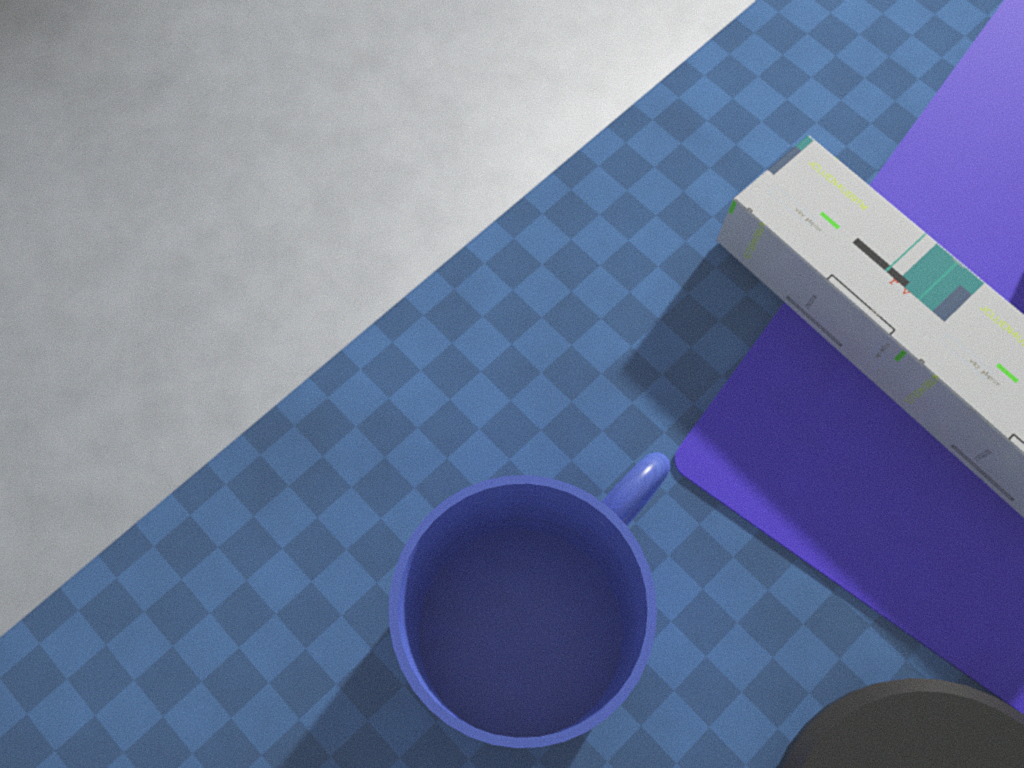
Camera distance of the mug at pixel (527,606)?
392 millimeters
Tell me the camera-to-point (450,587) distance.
394 millimeters
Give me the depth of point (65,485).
1328 millimeters
